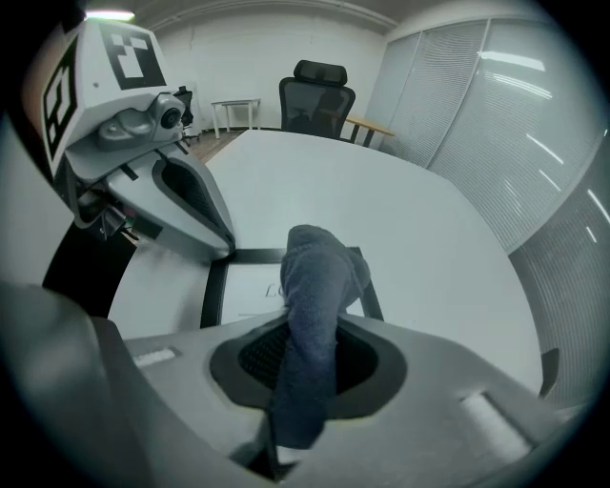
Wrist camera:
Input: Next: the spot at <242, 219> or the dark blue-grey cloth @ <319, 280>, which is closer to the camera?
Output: dark blue-grey cloth @ <319, 280>
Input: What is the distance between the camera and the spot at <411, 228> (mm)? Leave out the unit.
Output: 218
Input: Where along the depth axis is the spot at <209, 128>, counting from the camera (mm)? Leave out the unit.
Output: 2693
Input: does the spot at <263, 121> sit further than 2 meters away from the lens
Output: Yes
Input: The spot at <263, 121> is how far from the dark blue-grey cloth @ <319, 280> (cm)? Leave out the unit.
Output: 391.6
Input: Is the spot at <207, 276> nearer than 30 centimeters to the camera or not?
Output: Yes
